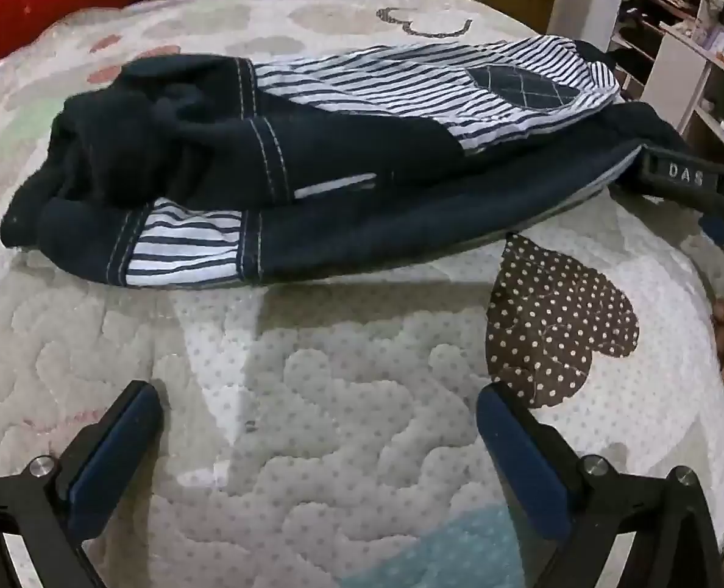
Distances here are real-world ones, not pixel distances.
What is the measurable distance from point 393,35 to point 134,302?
196 millimetres

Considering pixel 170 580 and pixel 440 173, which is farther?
pixel 440 173

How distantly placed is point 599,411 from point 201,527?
10.7 centimetres

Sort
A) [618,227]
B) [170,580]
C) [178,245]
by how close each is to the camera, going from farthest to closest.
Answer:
[618,227]
[178,245]
[170,580]

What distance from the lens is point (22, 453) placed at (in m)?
0.067

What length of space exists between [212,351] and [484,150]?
3.92 inches

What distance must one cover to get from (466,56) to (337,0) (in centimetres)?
13.3

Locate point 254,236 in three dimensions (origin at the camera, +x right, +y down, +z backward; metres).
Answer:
(-0.029, -0.015, -0.098)

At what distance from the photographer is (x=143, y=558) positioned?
63 mm

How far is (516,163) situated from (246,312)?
0.098 m

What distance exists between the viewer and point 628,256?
0.115 m

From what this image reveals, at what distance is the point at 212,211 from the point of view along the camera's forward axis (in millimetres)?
103

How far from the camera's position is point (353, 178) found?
101 mm

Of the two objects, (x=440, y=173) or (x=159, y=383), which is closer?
(x=159, y=383)

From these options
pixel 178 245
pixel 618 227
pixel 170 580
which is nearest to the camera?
pixel 170 580

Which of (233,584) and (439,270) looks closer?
(233,584)

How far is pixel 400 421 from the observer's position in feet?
0.279

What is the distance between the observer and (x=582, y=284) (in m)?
0.106

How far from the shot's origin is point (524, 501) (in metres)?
0.067

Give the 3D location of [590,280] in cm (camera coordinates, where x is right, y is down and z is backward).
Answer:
(7.5, -0.3, -10.7)

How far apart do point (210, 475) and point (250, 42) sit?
210 millimetres

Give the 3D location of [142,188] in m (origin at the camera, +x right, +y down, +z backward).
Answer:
(-0.067, -0.032, -0.098)

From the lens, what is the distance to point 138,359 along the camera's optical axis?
0.087 m
